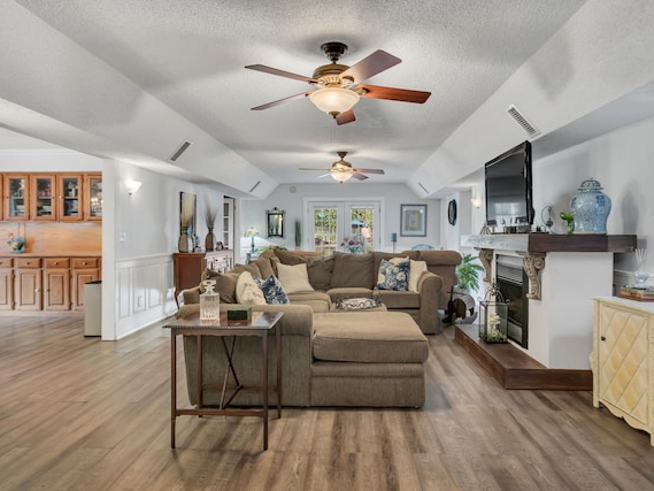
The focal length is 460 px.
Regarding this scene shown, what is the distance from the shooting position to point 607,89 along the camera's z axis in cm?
280

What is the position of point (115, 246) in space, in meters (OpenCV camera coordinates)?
(-2.46, 0.01, 5.46)

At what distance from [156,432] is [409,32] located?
301 cm

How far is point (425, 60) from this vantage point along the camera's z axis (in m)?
3.49

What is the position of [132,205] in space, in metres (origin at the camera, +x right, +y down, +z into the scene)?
(-2.44, -0.51, 5.89)

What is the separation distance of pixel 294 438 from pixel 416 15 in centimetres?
264

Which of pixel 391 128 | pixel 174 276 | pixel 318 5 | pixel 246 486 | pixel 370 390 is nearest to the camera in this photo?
pixel 246 486

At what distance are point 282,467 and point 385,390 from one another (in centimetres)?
105

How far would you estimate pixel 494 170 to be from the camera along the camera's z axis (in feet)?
15.5

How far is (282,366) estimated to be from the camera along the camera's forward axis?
3.27 meters

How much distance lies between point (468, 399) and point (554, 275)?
1.21m

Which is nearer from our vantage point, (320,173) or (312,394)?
(312,394)

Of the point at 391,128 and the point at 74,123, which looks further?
the point at 391,128

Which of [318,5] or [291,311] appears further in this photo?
[291,311]

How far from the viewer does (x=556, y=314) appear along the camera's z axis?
370cm

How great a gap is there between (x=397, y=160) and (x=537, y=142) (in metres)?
3.96

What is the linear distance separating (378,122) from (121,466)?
423cm

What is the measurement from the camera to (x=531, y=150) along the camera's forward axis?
4099mm

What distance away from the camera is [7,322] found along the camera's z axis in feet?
21.2

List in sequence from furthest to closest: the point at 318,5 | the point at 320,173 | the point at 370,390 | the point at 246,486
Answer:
the point at 320,173 → the point at 370,390 → the point at 318,5 → the point at 246,486

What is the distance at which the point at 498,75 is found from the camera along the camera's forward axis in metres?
3.74

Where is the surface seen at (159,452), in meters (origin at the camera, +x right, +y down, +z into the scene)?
(-0.94, 1.16, 2.63)

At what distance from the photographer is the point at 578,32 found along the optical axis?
9.04 feet
